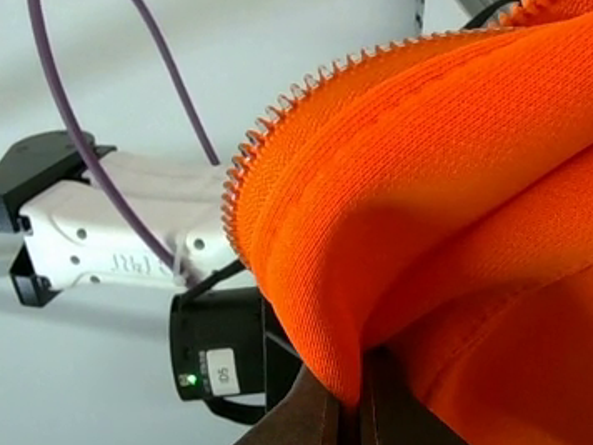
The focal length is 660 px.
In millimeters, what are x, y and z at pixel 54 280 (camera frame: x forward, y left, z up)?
(472, 167, -41)

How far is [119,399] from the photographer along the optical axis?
1.154m

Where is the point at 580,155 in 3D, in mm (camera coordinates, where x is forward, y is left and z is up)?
(125, -56, 13)

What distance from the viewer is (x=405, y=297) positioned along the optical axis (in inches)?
5.28

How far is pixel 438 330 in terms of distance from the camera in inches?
5.50

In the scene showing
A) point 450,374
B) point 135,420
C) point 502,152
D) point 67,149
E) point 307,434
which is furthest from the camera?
point 135,420

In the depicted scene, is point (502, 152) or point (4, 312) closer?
point (502, 152)

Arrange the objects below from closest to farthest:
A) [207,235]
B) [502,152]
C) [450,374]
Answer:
[502,152] < [450,374] < [207,235]

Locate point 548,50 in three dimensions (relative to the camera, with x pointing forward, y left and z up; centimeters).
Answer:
(10.9, -4.3, 2.9)

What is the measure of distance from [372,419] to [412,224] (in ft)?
0.140

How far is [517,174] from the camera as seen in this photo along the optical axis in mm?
118

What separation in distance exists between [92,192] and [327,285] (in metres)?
0.382

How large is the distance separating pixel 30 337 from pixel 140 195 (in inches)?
26.01

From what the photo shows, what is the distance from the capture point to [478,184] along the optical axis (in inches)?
4.64

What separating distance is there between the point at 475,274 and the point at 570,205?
23 millimetres

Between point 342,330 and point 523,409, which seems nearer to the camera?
point 342,330

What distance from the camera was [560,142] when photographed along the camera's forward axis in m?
0.114

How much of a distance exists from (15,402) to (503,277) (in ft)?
3.728

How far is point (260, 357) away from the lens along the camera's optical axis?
322 mm

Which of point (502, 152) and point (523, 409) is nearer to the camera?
point (502, 152)

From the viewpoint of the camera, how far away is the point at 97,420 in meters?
1.179

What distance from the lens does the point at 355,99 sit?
0.114m

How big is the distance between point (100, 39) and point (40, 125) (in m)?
0.133
